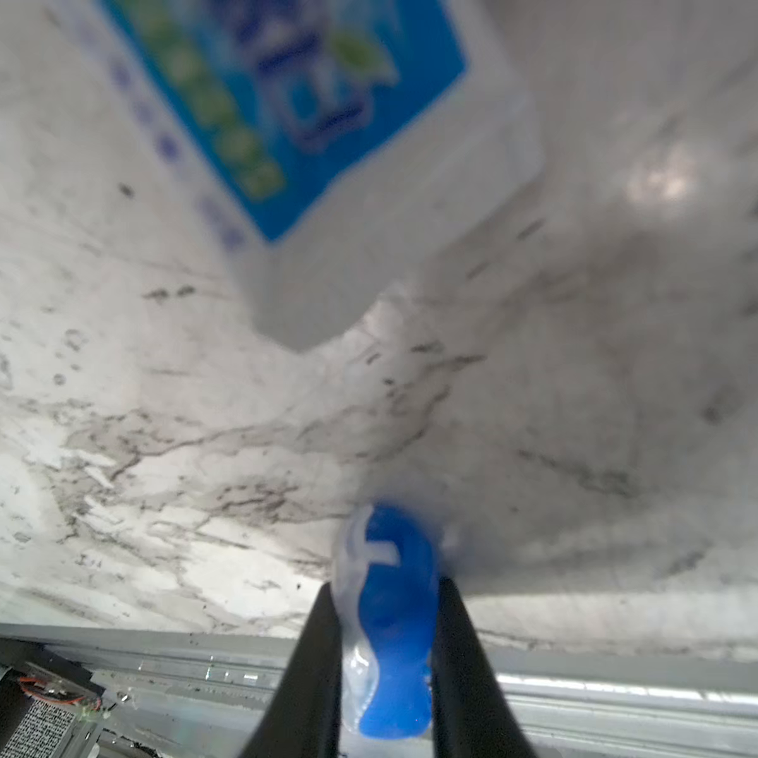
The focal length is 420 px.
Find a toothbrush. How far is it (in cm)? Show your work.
Pixel: (396, 544)
Edge pixels: (340, 618), (436, 625)
Size in pixels = √((436 − 340)² + (625 − 618)²) = 96 px
True size ≈ 1.8 cm
Depth = focal length × true size / size in pixels = 420 × 1.8 / 96 = 7.9 cm
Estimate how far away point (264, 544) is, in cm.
10.3
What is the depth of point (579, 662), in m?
0.102
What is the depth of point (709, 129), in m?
0.035
